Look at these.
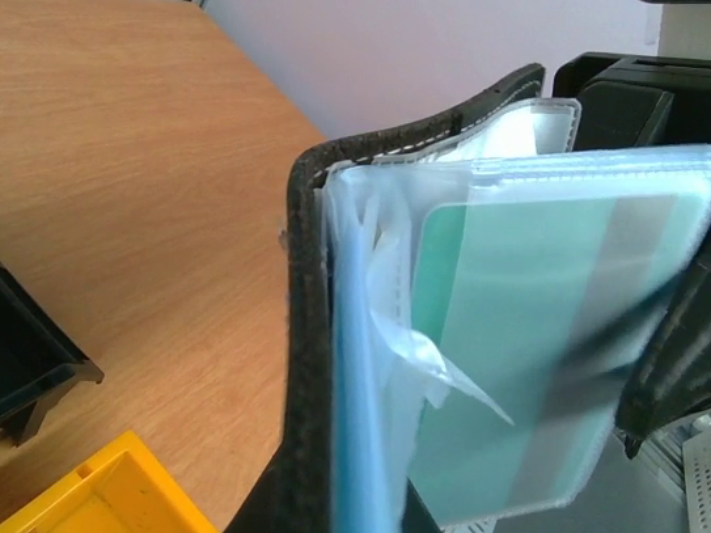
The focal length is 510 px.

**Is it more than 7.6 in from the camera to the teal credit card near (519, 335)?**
No

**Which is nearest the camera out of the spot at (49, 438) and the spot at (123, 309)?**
I'd say the spot at (49, 438).

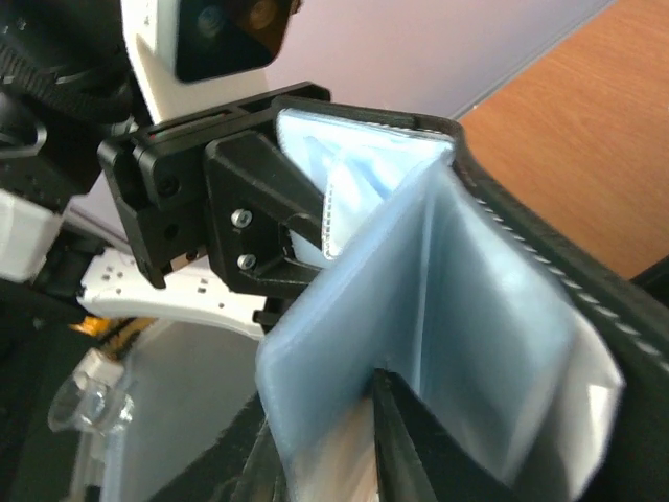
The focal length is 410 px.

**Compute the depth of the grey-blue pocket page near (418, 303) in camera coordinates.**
Roughly 4.2 in.

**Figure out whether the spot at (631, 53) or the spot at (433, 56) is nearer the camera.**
That would be the spot at (631, 53).

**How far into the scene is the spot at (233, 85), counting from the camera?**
Somewhere near 6.3 in.

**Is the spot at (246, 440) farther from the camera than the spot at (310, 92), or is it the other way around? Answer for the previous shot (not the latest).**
The spot at (310, 92) is the farther one.

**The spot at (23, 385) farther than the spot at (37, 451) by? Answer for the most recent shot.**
By about 23.4 in.

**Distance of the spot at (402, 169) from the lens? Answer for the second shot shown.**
4.2 in.

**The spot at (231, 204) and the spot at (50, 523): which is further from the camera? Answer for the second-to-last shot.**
The spot at (231, 204) is the farther one.

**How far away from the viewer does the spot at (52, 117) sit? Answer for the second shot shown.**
Looks like 8.2 in.

